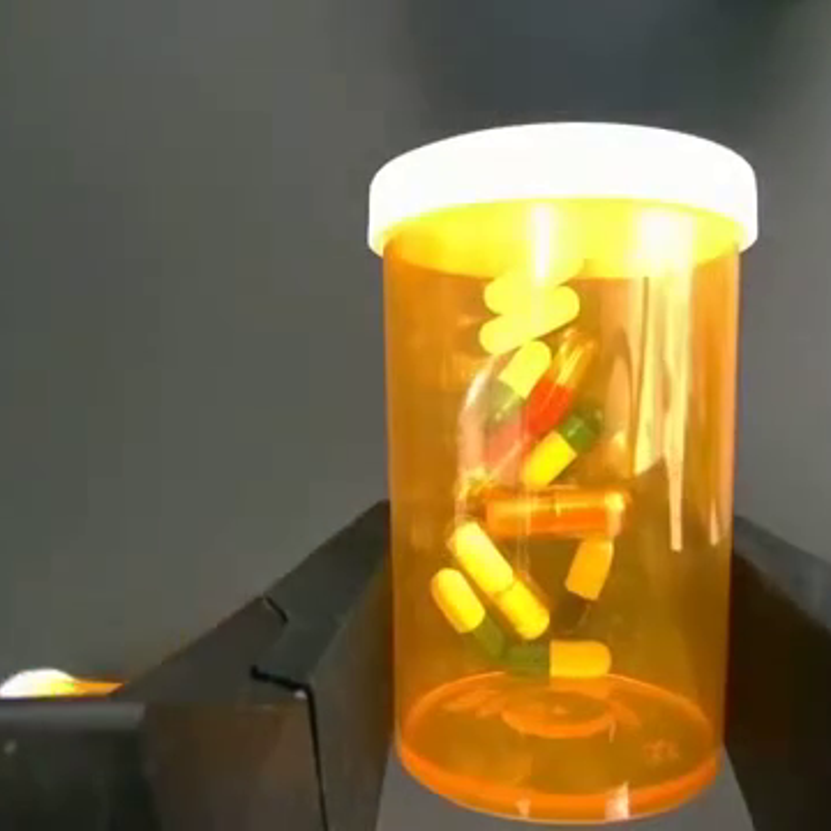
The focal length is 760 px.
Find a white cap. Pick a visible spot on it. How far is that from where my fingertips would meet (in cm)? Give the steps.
Where the fingertips would meet: at (564, 543), depth ≈ 10.9 cm
White cap: at (536, 160), depth ≈ 7.5 cm
Forward = object depth − fingertip depth = 7.5 − 10.9 = -3.4 cm
Right of the fingertips ≈ -0.6 cm
Down from the fingertips ≈ -4.4 cm
Distance = √(forward² + right² + down²) = √((-3.4)² + (-0.6)² + (-4.4)²) = 5.6 cm
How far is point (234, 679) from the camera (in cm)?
6.0
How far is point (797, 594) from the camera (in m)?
0.074
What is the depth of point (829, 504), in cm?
23.2
